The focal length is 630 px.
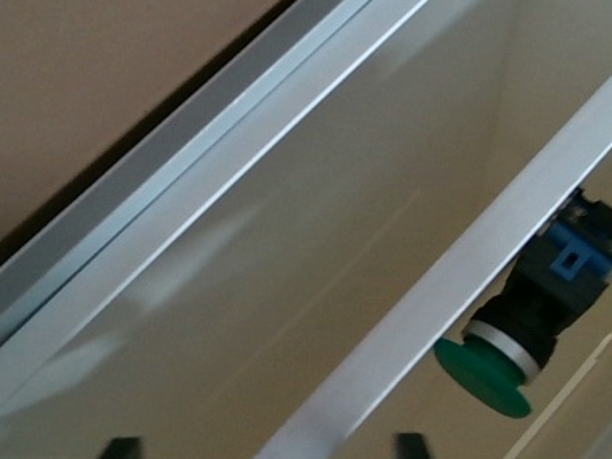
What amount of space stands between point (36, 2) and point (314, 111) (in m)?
0.078

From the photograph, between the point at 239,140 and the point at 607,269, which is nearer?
the point at 239,140

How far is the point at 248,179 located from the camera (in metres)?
0.178

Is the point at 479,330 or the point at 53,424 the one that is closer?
the point at 53,424

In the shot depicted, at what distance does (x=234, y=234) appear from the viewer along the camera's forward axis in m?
0.191

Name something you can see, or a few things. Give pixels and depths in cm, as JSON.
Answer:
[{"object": "green-capped button", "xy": [485, 374], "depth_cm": 19.9}]

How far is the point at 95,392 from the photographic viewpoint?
7.38 inches

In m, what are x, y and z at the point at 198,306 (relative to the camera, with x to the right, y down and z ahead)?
(-0.035, 0.025, 0.202)

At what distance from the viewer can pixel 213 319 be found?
21.3cm

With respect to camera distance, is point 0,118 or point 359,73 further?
point 359,73

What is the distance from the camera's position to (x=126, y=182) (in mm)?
165

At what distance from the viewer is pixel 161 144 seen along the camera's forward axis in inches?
6.60

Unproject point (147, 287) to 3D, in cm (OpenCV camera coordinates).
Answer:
(-4.4, 1.6, 17.3)

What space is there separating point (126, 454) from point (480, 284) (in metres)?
0.093

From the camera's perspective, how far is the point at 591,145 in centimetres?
15.7

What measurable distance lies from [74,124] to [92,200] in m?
0.020

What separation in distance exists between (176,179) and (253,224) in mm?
36

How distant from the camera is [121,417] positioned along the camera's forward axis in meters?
0.206
